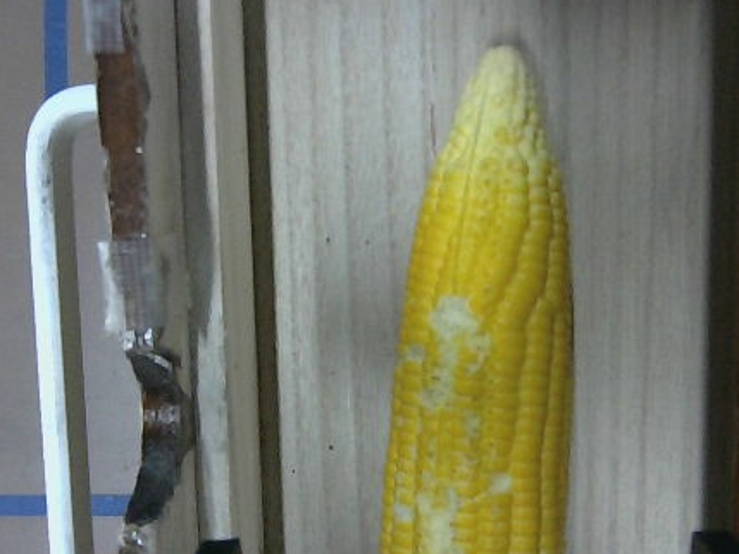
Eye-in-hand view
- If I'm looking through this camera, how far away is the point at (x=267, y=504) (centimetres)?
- About 25.2 cm
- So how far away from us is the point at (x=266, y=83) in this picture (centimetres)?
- About 24.2 cm
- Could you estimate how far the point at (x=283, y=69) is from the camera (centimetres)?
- About 24.1 cm
